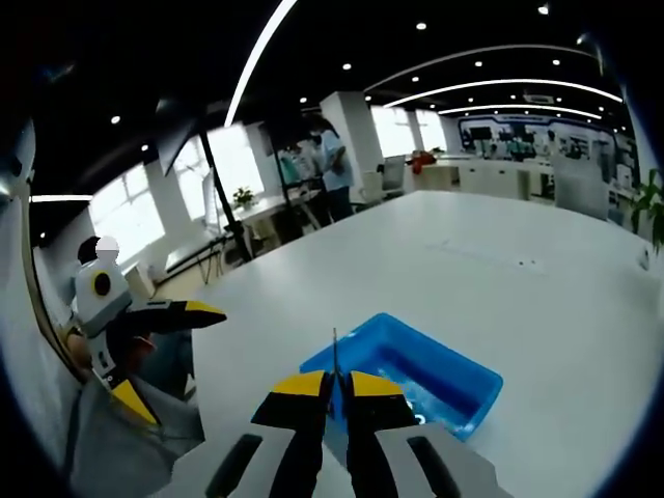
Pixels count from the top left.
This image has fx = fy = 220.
The distance between the camera and the spot at pixel 470,382 comes out to 0.154 m.
From the lens, the spot at pixel 477,122 is about 4.132 m away.
Measured from the camera, the spot at pixel 426,90 is 3.491 m away.
Measured from the camera, the spot at pixel 475,327 is 0.246 m away.
From the look of it, the spot at pixel 331,364 is 0.224 m from the camera.
Of the two, the spot at pixel 225,301 and the spot at pixel 241,199, the farther is the spot at pixel 241,199.
